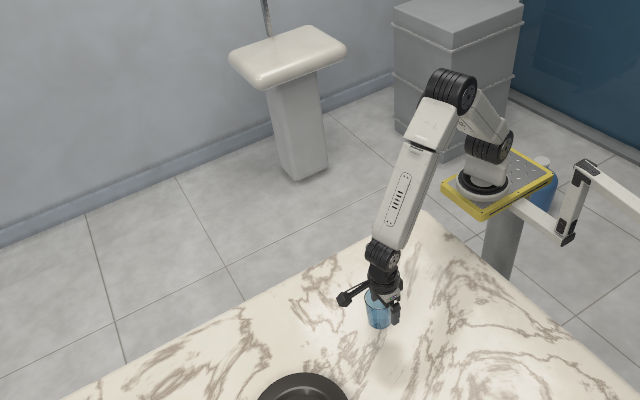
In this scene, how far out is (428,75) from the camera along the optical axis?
8.645 feet

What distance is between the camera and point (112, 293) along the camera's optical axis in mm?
2439

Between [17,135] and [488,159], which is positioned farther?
[17,135]

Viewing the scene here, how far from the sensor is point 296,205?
9.102 ft

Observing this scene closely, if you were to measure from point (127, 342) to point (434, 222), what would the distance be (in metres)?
1.635

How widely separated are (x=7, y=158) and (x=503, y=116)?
2.939 meters

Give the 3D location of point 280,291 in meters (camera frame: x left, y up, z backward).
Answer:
(0.105, -0.243, -1.229)

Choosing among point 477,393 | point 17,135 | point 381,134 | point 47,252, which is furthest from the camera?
point 381,134

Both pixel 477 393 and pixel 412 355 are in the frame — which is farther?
pixel 412 355

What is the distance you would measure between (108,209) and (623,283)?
2882mm

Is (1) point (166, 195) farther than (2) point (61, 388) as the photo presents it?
Yes

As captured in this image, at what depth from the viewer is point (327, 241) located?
2.531 m

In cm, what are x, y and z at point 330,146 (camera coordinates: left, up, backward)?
(-7.2, 36.6, -317.3)

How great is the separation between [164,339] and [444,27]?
6.805 feet

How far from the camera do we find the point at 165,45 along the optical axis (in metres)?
2.677

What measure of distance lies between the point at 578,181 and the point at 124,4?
2381 millimetres

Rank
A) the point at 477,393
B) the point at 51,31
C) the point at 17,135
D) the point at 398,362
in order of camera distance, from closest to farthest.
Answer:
the point at 477,393 < the point at 398,362 < the point at 51,31 < the point at 17,135

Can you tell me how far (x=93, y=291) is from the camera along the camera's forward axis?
8.085ft

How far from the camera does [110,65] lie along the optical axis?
258.7 cm

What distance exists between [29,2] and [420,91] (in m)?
2.091

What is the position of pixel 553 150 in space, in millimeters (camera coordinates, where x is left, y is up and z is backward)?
(-1446, 307, -2869)

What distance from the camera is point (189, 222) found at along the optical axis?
277.4 centimetres

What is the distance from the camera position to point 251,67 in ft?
7.622
